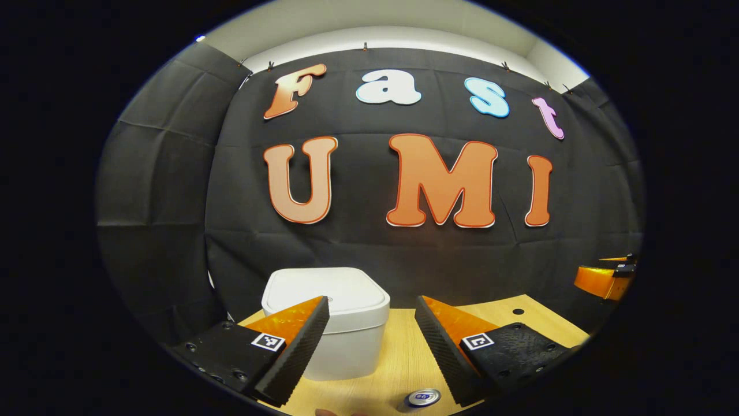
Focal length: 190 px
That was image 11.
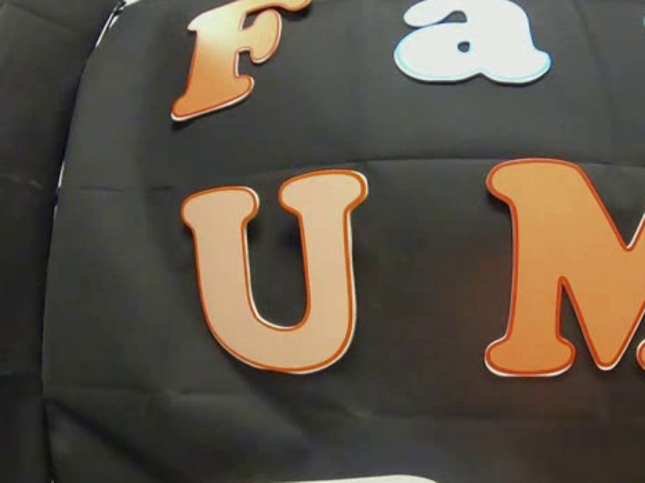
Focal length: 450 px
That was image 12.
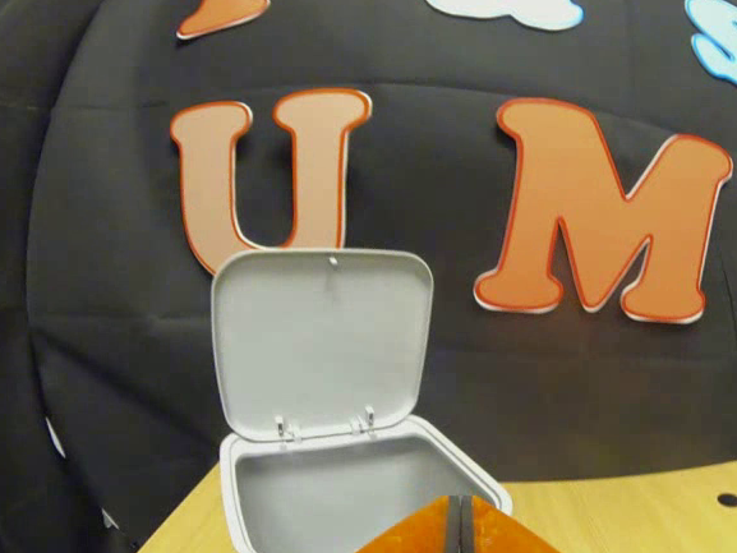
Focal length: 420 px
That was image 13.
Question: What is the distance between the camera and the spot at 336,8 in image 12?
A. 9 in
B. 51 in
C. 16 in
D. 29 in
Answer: D

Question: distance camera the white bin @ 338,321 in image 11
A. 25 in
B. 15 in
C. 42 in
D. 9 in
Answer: D

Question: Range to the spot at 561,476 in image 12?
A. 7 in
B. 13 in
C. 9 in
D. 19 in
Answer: D

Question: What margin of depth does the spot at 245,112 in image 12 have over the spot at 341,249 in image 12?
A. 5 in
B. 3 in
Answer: A

